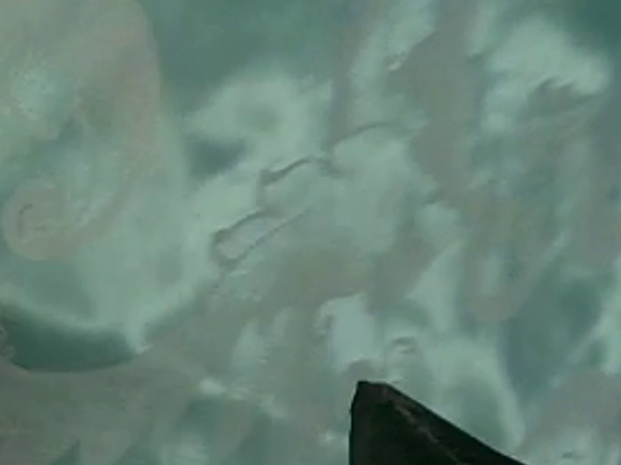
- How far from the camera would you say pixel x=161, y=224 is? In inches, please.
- 9.9 in
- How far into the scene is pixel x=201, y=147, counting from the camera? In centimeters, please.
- 25.6 cm
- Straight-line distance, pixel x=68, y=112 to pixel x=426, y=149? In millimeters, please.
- 148 mm
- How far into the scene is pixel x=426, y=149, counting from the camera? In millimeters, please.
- 334 mm
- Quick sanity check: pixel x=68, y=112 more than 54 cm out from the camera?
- Nope
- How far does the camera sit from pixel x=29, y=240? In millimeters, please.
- 222 mm
